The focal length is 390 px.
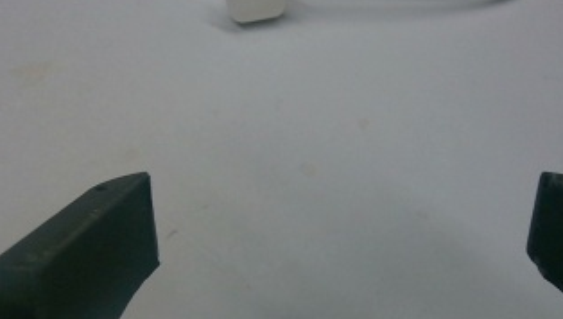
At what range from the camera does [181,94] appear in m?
0.22

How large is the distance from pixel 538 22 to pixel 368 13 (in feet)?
0.39

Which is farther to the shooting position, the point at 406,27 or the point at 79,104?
the point at 406,27

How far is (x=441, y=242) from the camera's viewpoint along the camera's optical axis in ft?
0.56

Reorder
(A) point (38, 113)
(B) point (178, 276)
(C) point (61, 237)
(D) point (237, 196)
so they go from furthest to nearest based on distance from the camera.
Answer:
(A) point (38, 113), (D) point (237, 196), (B) point (178, 276), (C) point (61, 237)

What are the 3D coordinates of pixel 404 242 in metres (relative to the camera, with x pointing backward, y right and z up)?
(-0.172, 0.055, -0.037)

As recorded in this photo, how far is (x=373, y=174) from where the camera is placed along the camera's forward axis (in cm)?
19.1

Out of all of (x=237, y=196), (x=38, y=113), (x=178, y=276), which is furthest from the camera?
(x=38, y=113)

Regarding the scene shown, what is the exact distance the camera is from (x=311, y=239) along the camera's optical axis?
0.567 ft

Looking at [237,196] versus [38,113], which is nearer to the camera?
[237,196]

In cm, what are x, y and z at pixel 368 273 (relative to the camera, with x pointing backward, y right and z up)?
(-16.4, 3.7, -4.9)

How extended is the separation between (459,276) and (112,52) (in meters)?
0.23

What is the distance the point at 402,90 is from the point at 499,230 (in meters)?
0.09

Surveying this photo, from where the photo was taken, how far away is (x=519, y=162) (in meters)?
0.20

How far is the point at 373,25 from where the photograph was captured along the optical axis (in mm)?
256

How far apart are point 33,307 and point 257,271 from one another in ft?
0.37

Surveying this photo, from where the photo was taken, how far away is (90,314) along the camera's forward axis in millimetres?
70

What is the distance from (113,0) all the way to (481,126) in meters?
0.25

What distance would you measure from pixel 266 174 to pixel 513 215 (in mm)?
120

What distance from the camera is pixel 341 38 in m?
0.25

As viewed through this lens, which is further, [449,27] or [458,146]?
[449,27]

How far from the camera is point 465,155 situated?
7.81 inches

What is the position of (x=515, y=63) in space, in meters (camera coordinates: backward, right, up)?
(-0.237, 0.148, 0.061)
